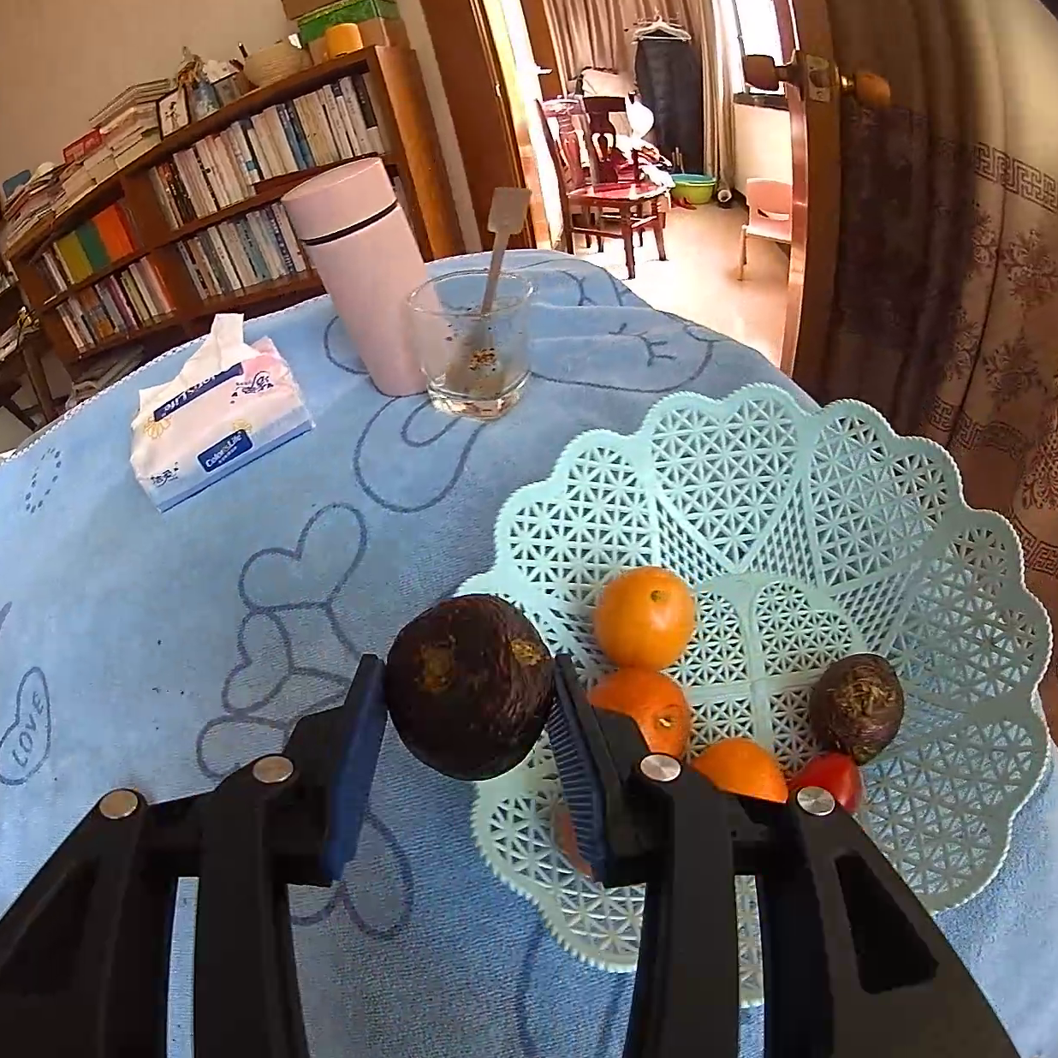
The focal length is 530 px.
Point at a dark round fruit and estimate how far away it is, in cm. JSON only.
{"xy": [469, 667], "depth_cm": 10.6}
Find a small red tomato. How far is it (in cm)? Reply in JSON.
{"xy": [831, 771], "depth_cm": 12.4}
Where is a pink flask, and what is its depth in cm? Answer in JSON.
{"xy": [346, 215], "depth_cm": 24.9}
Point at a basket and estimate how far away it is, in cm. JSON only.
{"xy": [821, 536], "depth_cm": 18.5}
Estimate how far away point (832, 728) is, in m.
0.14
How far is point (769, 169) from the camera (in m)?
2.38
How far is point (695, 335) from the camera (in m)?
0.31
